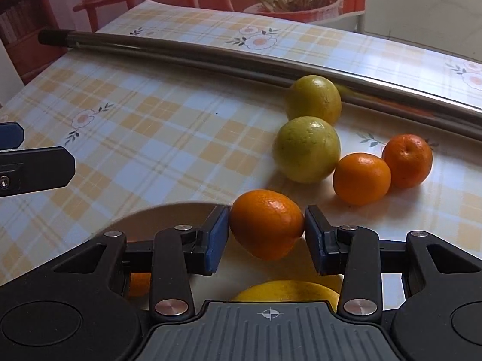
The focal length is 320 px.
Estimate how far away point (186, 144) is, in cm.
27.8
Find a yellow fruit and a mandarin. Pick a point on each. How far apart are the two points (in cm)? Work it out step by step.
Yellow fruit: pixel (287, 291), depth ≈ 13.4 cm
Mandarin: pixel (266, 222), depth ≈ 12.6 cm
Difference across the image ≈ 3.7 cm
Depth difference = 13.4 - 12.6 = 0.8 cm
Distance = sqrt(difference across the image^2 + depth difference^2) = sqrt(3.7^2 + 0.8^2) = 3.8 cm
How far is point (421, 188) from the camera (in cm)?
22.4
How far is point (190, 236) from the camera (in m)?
0.101
